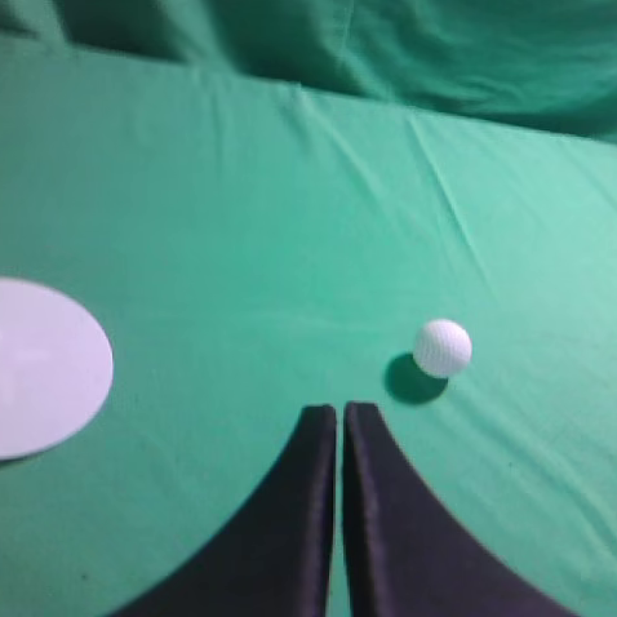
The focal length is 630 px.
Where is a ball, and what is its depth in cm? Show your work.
Pixel: (443, 346)
Endpoints: (422, 328), (462, 368)
Span in pixels = sqrt((462 - 422)**2 + (368 - 328)**2) = 57 px
Physical span ~ 3.8 cm
Distance from the camera = focal length * physical span / span in pixels = 630 * 3.8 / 57 = 42.0 cm
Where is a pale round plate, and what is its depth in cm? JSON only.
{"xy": [16, 359], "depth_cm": 35.7}
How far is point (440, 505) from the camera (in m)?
0.084
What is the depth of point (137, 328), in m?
0.405
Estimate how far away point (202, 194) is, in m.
0.523
